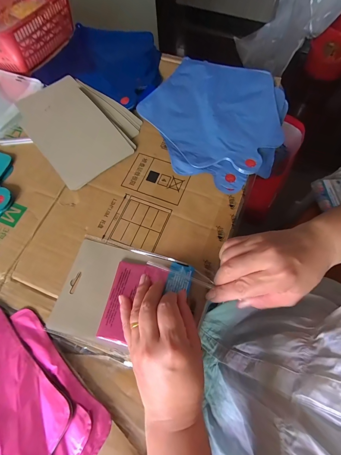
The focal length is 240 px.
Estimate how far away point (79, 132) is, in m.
0.395
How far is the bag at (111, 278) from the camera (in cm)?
28.9
